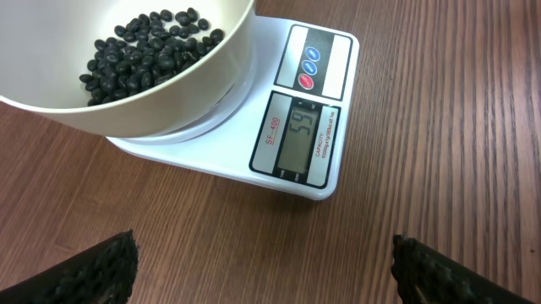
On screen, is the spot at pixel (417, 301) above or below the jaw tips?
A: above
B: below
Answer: B
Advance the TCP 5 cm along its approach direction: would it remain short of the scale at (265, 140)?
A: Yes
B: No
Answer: A
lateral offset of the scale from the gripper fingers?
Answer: 0.4 cm left
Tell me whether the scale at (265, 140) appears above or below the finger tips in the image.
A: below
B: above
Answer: B
